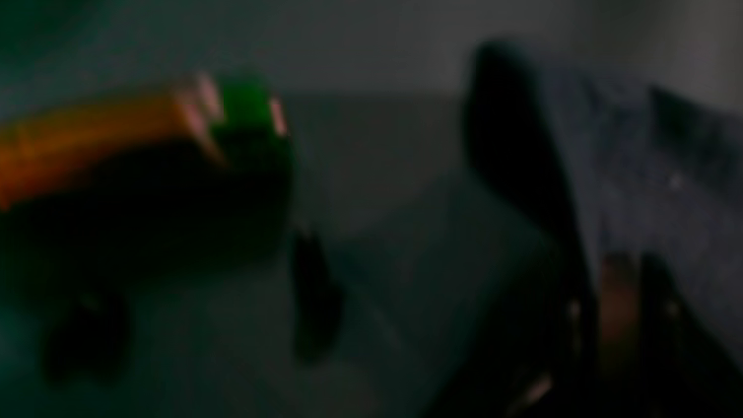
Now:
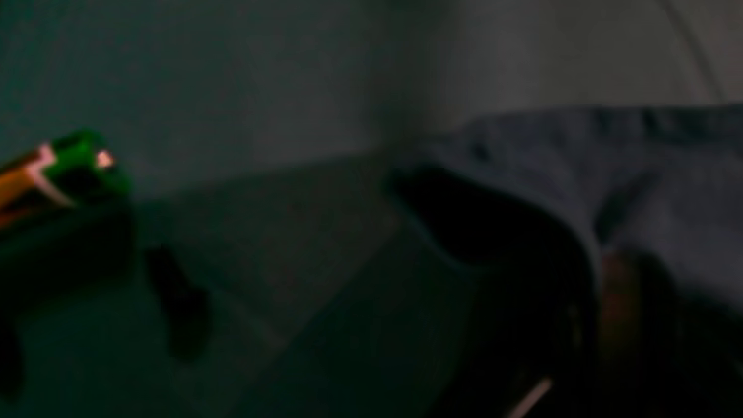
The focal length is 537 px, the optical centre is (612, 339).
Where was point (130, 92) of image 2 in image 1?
[322, 62]
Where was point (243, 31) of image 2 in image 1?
[450, 15]
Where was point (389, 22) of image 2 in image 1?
[598, 28]
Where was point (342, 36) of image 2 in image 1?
[548, 36]
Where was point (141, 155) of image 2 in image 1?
[318, 131]
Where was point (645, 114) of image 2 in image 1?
out of view
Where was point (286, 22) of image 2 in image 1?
[494, 12]
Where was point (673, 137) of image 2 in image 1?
out of view
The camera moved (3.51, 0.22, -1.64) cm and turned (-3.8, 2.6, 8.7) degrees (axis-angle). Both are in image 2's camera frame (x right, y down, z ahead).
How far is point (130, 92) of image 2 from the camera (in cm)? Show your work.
In image 1: (322, 62)
Lens distortion: too large to triangulate
Depth by eye: about 11.5 cm
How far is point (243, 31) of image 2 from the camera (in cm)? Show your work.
In image 1: (450, 15)
Lens distortion: small
Corrected for the turn = (450, 15) rotated by (3.8, -2.6, -8.7) degrees = (362, -9)
Parallax in x = 362 - 243 = 119 px
Pixels from centre = 362 - 612 = -250 px
Depth = (focal length * move right - pixels from centre * move ahead) / parallax = (537 * 3.51 - (-250) * (-1.64)) / 119 = (1884.87 - 410) / 119 = 1474.87 / 119 = 12.4 cm
